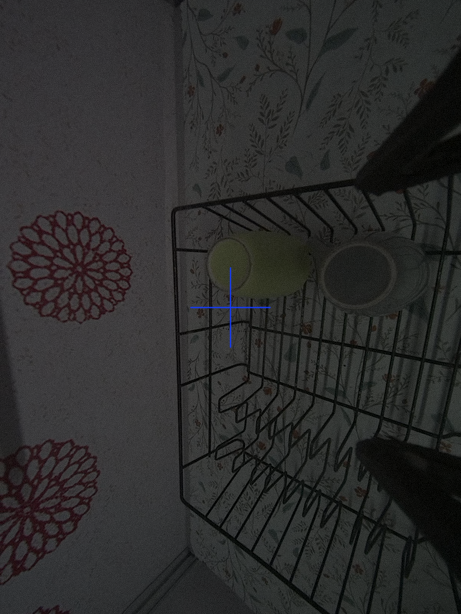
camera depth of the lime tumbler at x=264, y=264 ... 26.2cm.
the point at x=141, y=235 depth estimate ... 47.4cm.
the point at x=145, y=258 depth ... 48.4cm.
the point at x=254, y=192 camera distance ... 38.8cm.
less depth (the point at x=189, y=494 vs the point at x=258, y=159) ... The point at x=258, y=159.
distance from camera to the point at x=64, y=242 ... 38.1cm.
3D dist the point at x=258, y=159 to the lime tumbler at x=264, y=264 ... 20.5cm.
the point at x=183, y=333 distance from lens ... 35.3cm.
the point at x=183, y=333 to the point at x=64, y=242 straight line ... 21.7cm.
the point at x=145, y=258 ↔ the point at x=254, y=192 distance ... 22.3cm.
